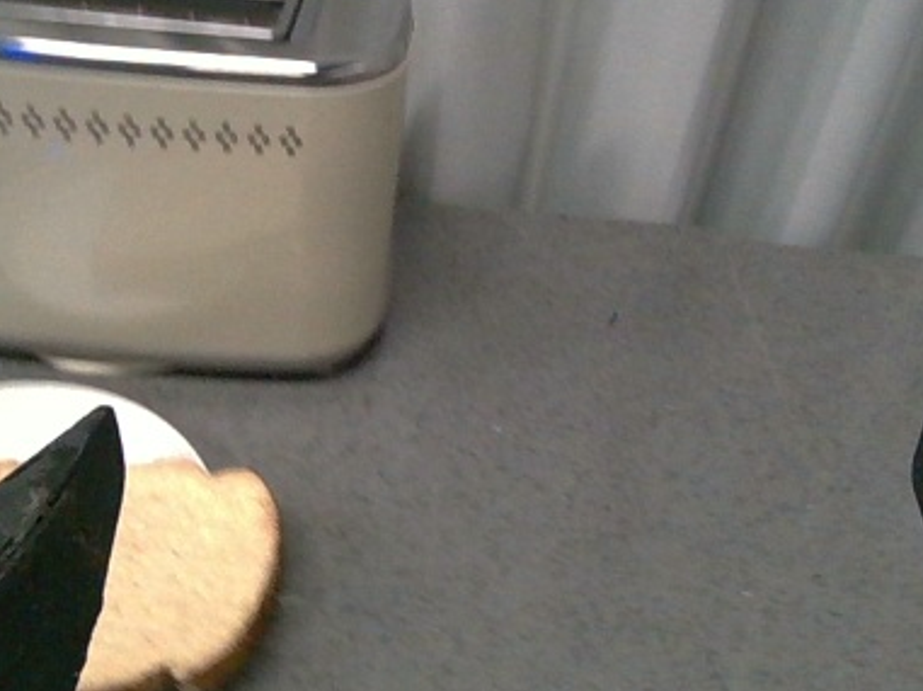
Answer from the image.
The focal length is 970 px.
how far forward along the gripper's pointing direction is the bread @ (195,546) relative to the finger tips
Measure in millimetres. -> 183 millimetres.
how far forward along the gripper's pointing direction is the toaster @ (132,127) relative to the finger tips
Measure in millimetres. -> 291 millimetres.
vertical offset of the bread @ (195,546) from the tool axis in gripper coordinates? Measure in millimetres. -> Down: 227 millimetres.
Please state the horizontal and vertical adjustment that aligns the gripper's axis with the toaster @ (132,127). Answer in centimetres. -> Left: 12.9 centimetres, down: 9.9 centimetres.
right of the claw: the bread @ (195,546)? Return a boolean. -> False
